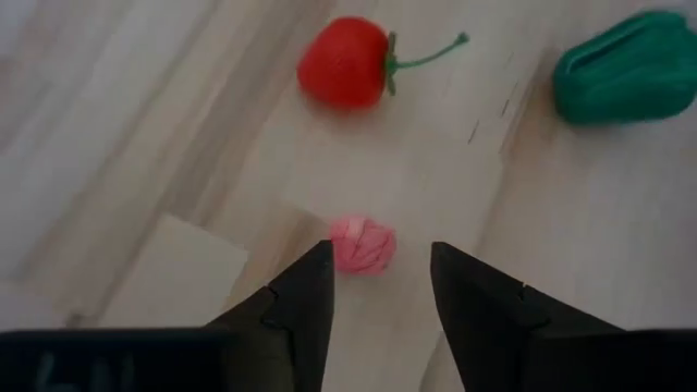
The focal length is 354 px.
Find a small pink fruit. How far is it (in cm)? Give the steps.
Pixel: (361, 245)
Opposite edges: (362, 217), (362, 273)
Size in pixels = 273 - 217 = 56 px
Actual size ~ 2.4 cm
Distance from the camera = focal length * actual size / size in pixels = 354 * 2.4 / 56 = 15.2 cm
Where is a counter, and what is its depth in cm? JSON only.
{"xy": [163, 130], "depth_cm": 15.8}
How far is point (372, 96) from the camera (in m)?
0.152
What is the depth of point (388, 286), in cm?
15.9
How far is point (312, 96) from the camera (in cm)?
16.0
